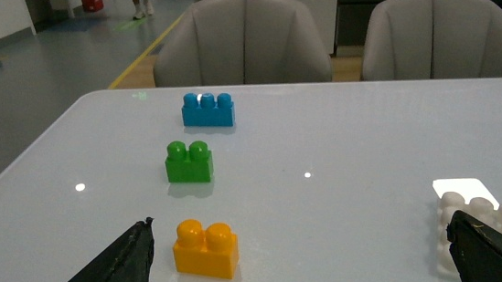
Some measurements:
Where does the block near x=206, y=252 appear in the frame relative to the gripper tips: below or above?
below
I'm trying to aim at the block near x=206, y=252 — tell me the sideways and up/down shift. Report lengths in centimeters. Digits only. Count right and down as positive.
(-6.2, 22.6)
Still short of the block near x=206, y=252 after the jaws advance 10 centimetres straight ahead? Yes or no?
yes
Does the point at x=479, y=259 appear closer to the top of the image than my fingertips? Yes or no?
no
